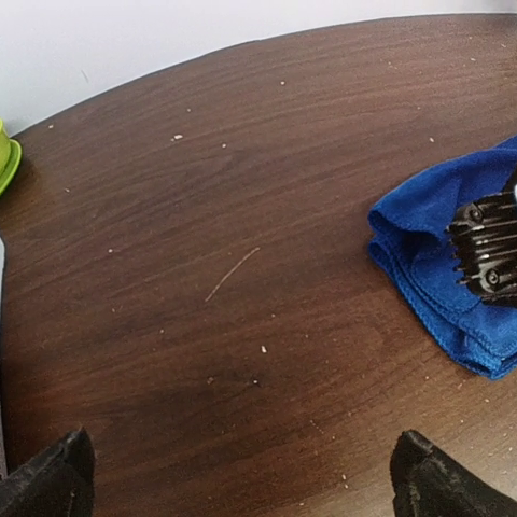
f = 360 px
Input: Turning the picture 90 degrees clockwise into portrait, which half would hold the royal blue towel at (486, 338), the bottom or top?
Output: Bottom
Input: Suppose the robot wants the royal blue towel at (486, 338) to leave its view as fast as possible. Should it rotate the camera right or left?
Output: Left
